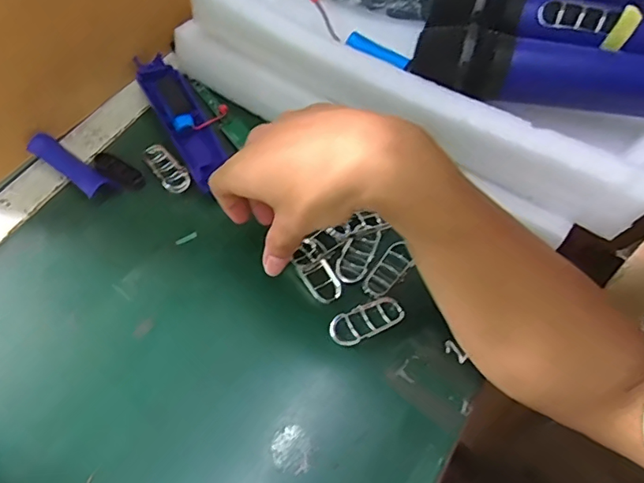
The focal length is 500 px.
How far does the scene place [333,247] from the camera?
14.97 inches

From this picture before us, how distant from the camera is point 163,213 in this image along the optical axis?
385 millimetres

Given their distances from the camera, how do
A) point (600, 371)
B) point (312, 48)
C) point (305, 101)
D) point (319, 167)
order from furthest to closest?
point (305, 101) > point (312, 48) > point (600, 371) > point (319, 167)

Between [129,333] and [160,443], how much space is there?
0.08 meters

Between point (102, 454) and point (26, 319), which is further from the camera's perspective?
point (26, 319)

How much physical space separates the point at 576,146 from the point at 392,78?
0.391ft

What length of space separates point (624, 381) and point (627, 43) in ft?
0.70

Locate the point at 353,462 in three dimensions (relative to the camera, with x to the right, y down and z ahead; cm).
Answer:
(1.7, 13.3, 30.7)

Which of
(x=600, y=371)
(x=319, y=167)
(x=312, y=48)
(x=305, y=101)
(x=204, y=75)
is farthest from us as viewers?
(x=204, y=75)

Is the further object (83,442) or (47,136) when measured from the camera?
(47,136)

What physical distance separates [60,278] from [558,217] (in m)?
0.35

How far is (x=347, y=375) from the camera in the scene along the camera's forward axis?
333 millimetres

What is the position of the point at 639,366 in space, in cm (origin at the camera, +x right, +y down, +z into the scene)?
(17.5, 7.1, 32.0)

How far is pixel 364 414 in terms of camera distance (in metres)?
0.32

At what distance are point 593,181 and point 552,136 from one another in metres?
0.04

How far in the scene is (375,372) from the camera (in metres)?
0.34

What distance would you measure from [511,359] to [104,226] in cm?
29.6

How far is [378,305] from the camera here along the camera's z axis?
361mm

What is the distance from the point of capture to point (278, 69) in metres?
0.40

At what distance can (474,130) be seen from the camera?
0.34 m

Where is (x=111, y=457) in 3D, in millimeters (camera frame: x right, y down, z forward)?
(-129, 132, 284)

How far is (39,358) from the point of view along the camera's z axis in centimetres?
30.9

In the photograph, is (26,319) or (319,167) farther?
(26,319)
